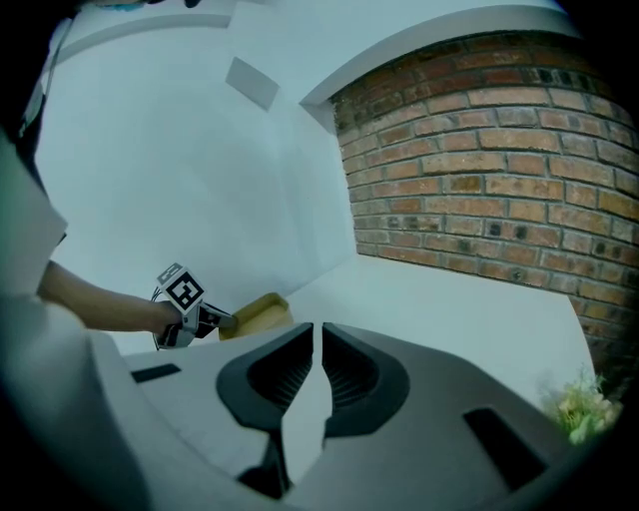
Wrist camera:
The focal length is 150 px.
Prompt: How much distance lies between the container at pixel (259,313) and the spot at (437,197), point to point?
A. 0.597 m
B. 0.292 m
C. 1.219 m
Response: A.

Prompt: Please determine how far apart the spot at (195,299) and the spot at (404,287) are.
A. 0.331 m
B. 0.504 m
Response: B.

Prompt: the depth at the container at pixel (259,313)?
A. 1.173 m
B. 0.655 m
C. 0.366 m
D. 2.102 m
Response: C.

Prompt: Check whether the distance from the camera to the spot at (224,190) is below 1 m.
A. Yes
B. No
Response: A.

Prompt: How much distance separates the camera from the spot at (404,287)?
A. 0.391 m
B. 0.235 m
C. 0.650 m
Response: A.

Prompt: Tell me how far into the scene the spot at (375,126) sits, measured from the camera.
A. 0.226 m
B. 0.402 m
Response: B.

